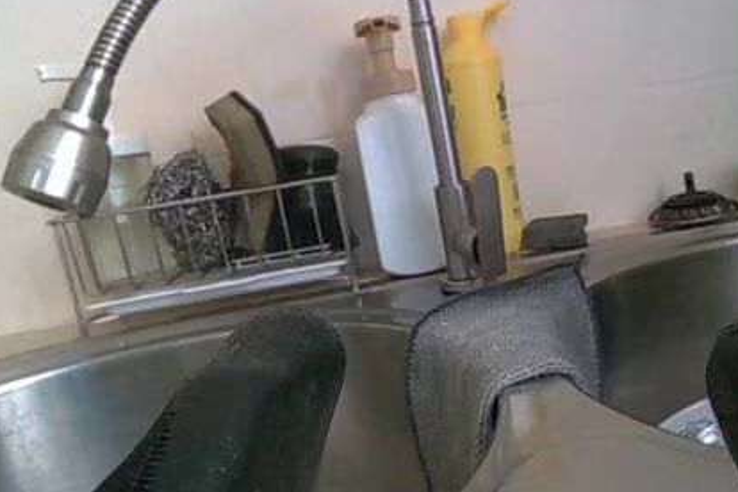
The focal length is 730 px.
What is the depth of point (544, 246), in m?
0.576
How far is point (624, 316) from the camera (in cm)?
49.5
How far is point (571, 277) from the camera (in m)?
0.475
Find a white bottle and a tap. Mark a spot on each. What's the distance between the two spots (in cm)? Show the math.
White bottle: pixel (394, 145), depth: about 53.8 cm
Tap: pixel (61, 159), depth: about 33.0 cm
Offset across the image: about 13.4 cm
Depth offset = 53.8 - 33.0 = 20.8 cm
Straight-line distance = sqrt(offset across the image^2 + depth offset^2) = sqrt(13.4^2 + 20.8^2) = 24.7 cm
